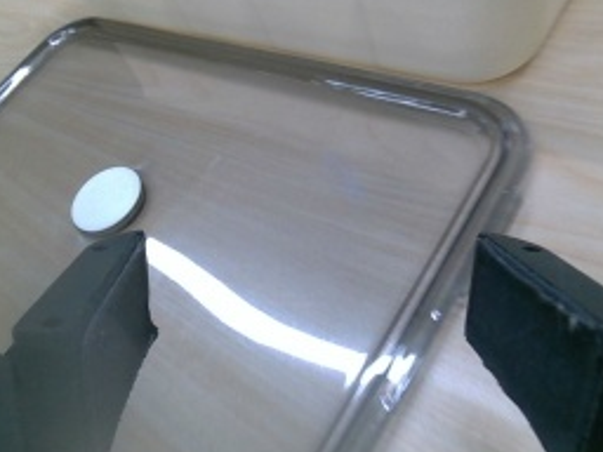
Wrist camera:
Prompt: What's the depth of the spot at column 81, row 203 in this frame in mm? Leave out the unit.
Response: 229

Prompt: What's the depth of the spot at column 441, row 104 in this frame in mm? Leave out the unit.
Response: 204

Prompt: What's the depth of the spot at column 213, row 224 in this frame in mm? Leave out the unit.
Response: 204

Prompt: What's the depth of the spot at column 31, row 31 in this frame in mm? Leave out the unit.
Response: 351

